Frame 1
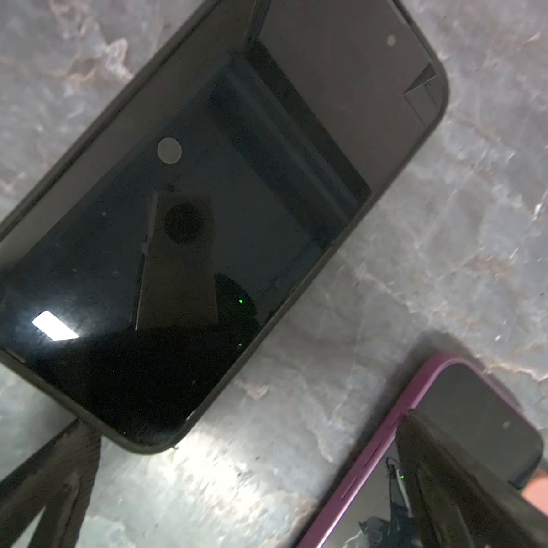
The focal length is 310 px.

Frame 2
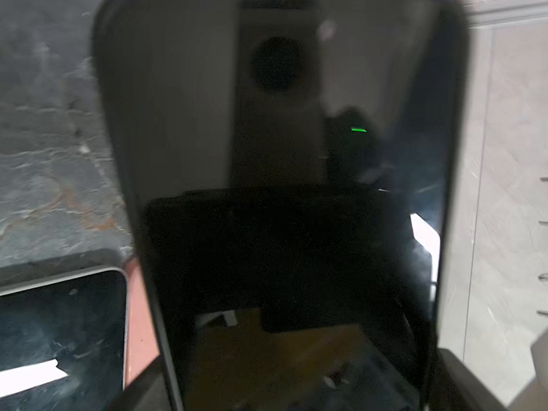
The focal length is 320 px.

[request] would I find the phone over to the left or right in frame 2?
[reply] Left.
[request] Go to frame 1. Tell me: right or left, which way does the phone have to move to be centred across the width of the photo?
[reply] Right.
